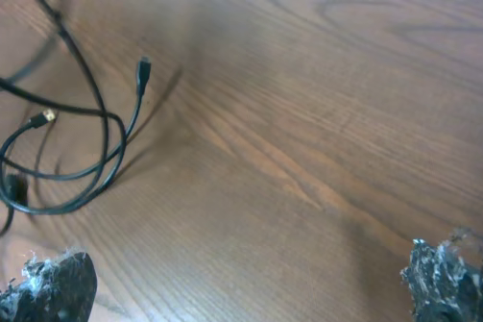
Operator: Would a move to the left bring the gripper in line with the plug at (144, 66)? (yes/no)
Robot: Yes
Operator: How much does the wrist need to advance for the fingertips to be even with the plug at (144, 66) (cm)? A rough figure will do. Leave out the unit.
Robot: 37
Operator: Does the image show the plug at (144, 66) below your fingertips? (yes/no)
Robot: No
